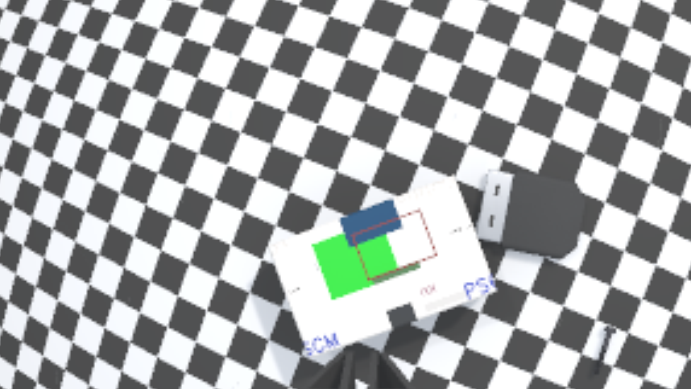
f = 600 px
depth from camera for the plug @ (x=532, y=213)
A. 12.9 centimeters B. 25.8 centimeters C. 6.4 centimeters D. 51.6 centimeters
B
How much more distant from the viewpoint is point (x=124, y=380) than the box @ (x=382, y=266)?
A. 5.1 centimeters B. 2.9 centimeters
A
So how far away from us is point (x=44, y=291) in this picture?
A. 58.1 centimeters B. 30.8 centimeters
B
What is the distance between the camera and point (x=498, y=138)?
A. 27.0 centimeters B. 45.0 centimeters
A
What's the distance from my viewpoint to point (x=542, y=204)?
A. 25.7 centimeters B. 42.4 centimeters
A
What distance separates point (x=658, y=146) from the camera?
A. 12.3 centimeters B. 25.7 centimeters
B
